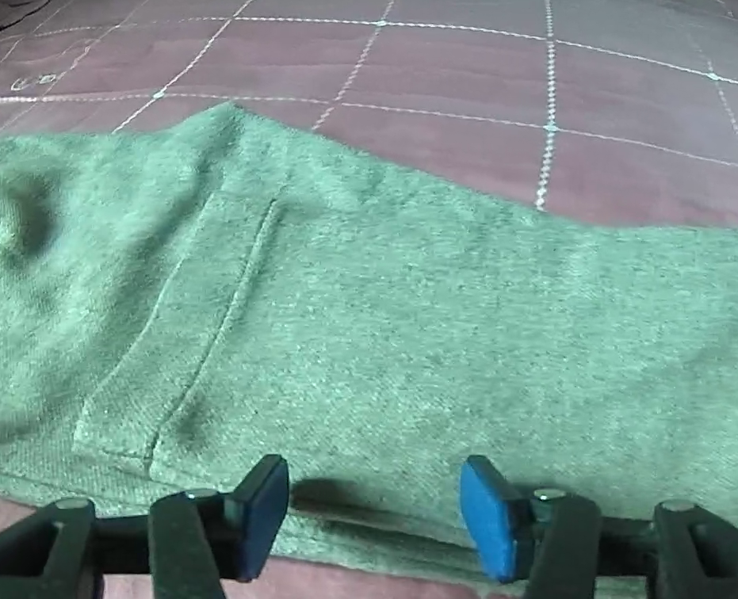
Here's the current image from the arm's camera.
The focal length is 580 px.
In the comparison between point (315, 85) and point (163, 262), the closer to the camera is point (163, 262).
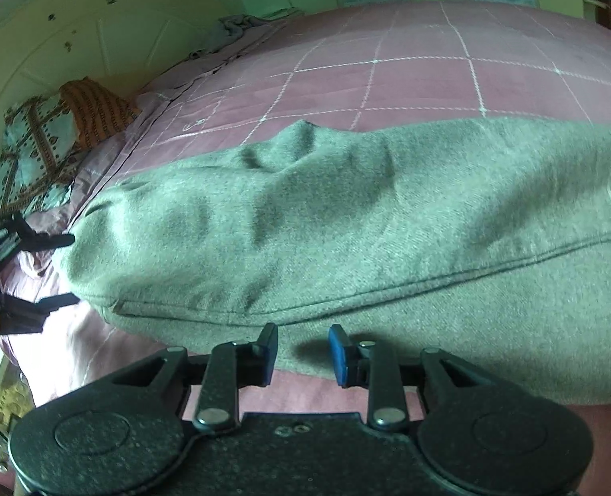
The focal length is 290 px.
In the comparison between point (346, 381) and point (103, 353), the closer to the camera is point (346, 381).
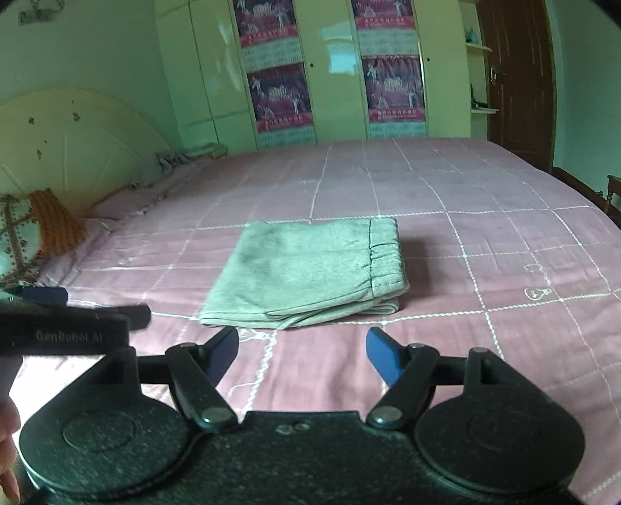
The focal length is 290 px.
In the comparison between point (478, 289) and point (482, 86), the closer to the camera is point (478, 289).
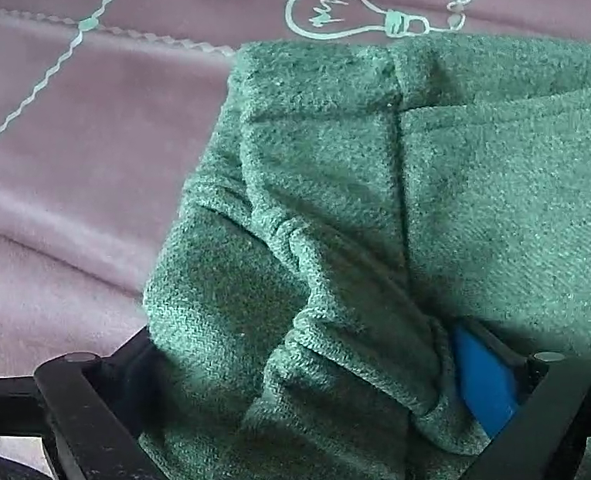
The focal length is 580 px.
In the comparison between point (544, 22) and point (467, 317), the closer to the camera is point (467, 317).
